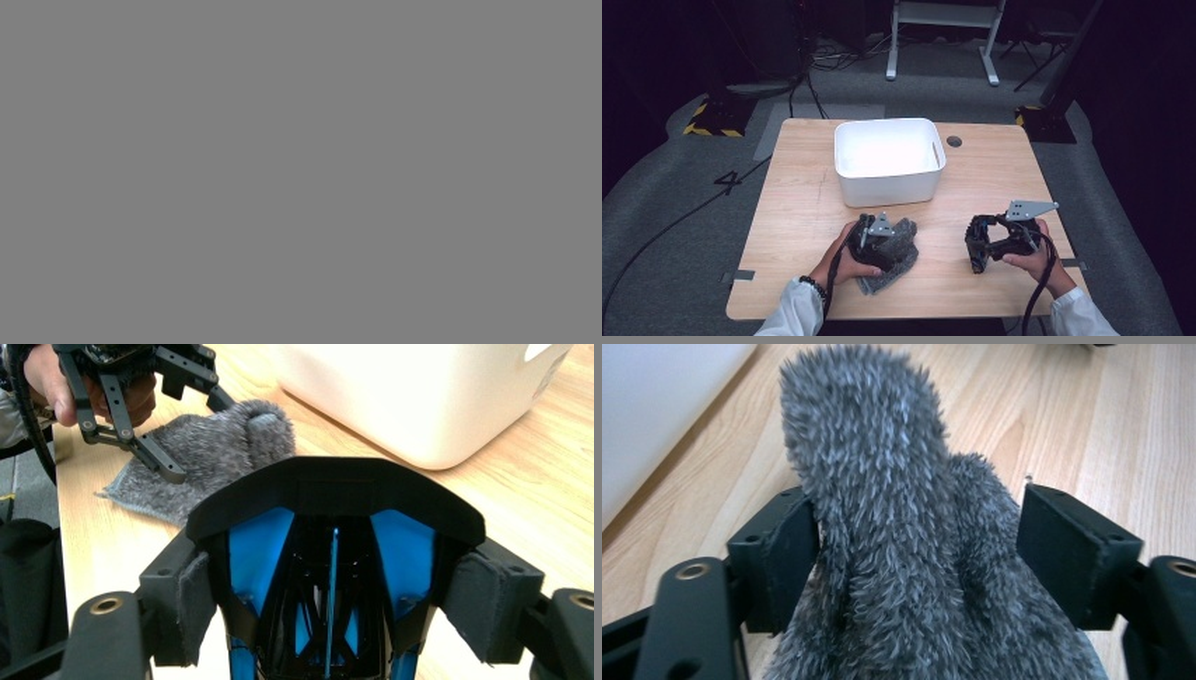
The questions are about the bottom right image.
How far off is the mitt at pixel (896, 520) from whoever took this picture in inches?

~3.5 in

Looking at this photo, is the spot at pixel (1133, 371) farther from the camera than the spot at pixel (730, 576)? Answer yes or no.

yes

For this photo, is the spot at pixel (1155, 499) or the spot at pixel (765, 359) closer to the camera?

the spot at pixel (1155, 499)

